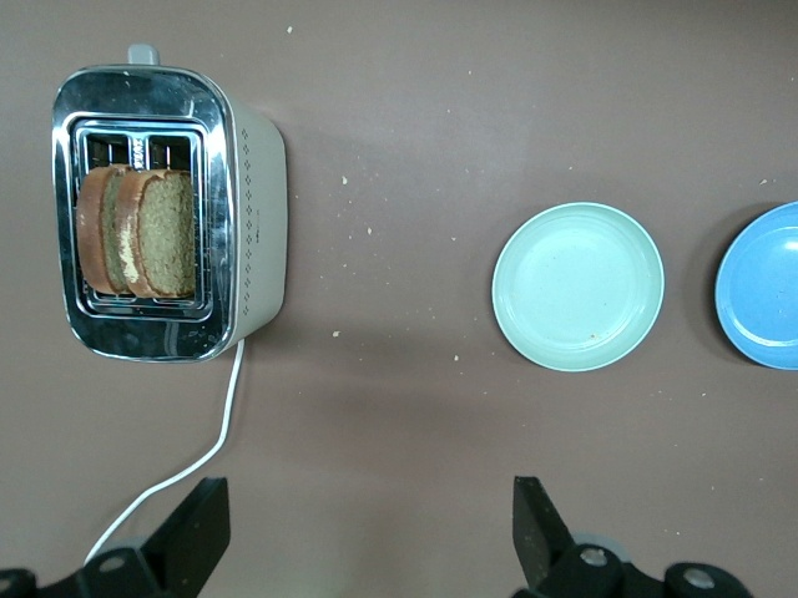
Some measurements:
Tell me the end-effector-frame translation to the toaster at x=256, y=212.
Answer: Left: 5.0 in, up: 4.8 in and forward: 11.7 in
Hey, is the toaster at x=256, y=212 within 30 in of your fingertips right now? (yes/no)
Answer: Yes
